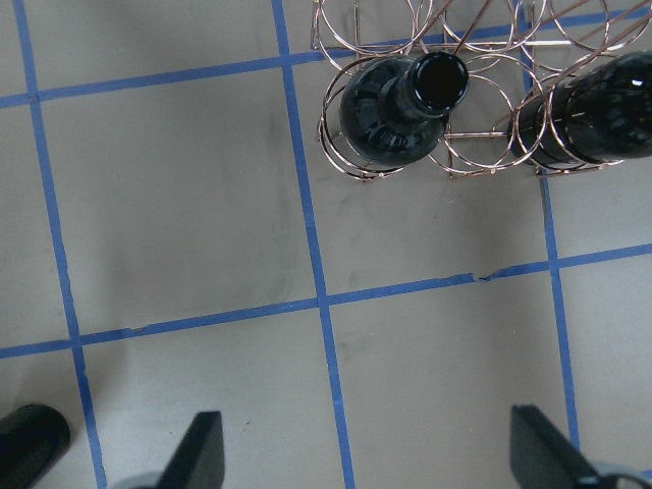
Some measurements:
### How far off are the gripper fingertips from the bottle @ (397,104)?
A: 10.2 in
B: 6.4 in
B

